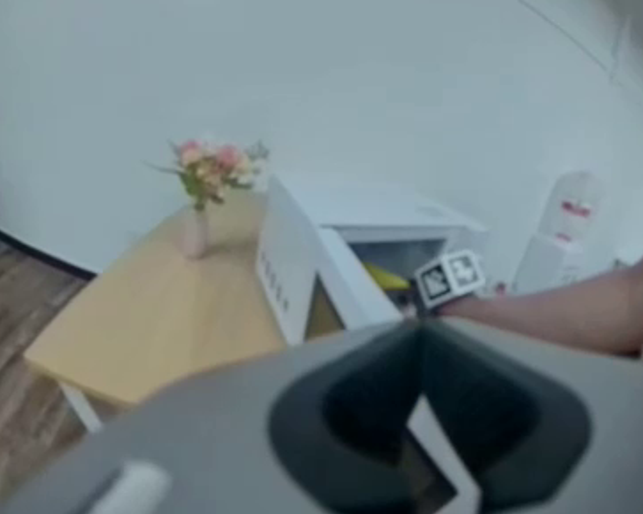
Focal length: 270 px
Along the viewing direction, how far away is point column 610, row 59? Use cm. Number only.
77.4

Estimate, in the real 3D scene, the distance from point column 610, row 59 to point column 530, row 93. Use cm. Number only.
94.7

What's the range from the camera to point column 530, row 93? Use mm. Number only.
964

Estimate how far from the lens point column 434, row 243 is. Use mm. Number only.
561

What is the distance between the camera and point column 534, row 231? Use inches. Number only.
54.7

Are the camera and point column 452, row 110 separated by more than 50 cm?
yes

